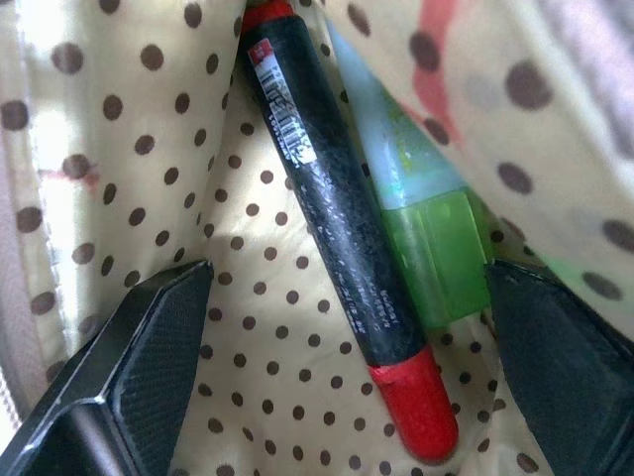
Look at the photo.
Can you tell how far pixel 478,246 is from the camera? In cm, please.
~10.6 cm
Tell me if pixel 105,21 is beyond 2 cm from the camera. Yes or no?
yes
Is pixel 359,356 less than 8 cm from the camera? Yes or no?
no
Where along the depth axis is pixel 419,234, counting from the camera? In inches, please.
~4.0 in
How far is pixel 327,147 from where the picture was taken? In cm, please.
~9.6 cm
